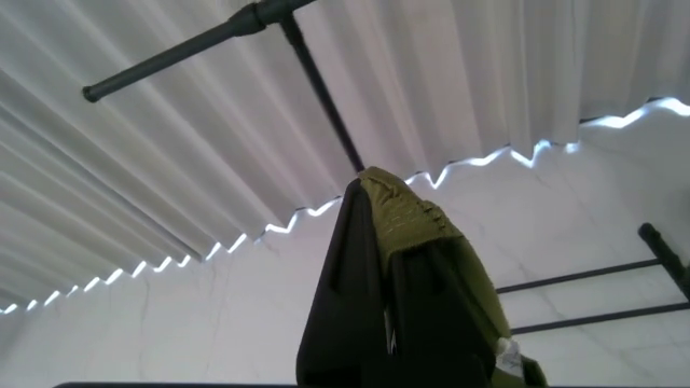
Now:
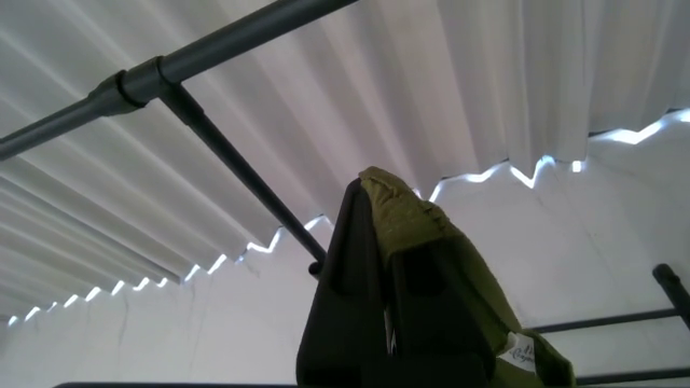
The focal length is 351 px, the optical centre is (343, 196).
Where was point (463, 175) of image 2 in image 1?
[468, 159]
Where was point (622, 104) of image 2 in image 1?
[608, 91]
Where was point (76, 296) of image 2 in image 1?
[97, 279]
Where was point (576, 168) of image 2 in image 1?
[570, 150]
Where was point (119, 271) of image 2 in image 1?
[143, 249]
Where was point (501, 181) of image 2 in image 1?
[503, 163]
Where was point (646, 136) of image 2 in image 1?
[630, 121]
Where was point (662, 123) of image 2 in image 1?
[644, 110]
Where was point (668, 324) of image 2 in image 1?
[652, 272]
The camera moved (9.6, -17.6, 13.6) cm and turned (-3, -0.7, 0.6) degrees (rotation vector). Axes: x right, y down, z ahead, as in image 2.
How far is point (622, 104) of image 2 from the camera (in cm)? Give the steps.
Same point in image 1: (608, 91)
Lens distortion: small
Corrected for the turn = (608, 91) rotated by (3, 0.7, -0.6) degrees = (618, 67)
Disparity in y = 67 − 104 = -37 px
Pixels from centre = 67 − 196 = -129 px
Depth = (focal length × move down − pixels from centre × move ahead) ÷ disparity = (351 × (-17.6) − (-129) × 13.6) ÷ (-37) = (-6177.6 − (-1754.4)) ÷ (-37) = -4423.2 ÷ (-37) = 119.5 cm
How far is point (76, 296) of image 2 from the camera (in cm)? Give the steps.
Same point in image 1: (97, 279)
Lens distortion: small
Corrected for the turn = (97, 279) rotated by (3, 0.7, -0.6) degrees = (107, 262)
Disparity in y = 262 − 296 = -34 px
Pixels from centre = 262 − 196 = 66 px
Depth = (focal length × move down − pixels from centre × move ahead) ÷ disparity = (351 × (-17.6) − 66 × 13.6) ÷ (-34) = (-6177.6 − 897.6) ÷ (-34) = -7075.2 ÷ (-34) = 208.1 cm
